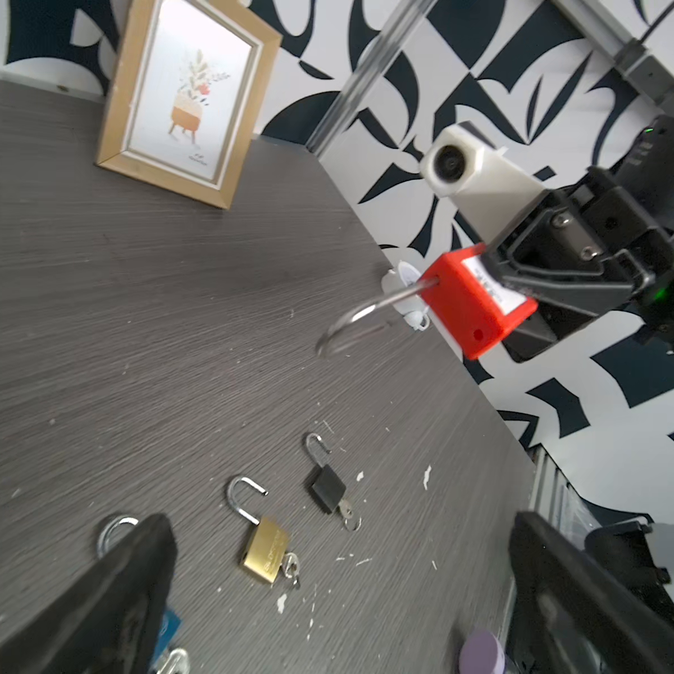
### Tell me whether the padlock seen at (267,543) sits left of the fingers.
Yes.

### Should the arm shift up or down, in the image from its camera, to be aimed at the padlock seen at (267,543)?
Down.

